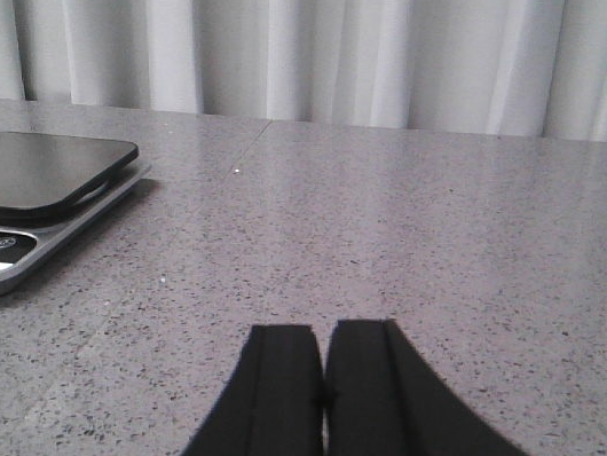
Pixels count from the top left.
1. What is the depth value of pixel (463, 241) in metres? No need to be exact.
Looking through the camera, pixel (463, 241) is about 0.40 m away.
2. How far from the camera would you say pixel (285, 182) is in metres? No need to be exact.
In this image, the depth of pixel (285, 182) is roughly 0.50 m.
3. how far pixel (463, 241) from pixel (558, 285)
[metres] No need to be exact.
The direct distance between pixel (463, 241) and pixel (558, 285) works out to 0.07 m.
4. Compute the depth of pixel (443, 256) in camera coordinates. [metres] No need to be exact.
The scene depth at pixel (443, 256) is 0.38 m.
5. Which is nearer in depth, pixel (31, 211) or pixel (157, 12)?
When pixel (31, 211) and pixel (157, 12) are compared by distance to the camera, the closer is pixel (31, 211).
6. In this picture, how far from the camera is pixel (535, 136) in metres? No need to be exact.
The distance from the camera to pixel (535, 136) is 0.68 m.
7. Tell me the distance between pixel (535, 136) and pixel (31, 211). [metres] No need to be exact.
Straight-line distance, pixel (535, 136) to pixel (31, 211): 0.57 m.
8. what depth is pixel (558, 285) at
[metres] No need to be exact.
The distance from the camera to pixel (558, 285) is 0.35 m.
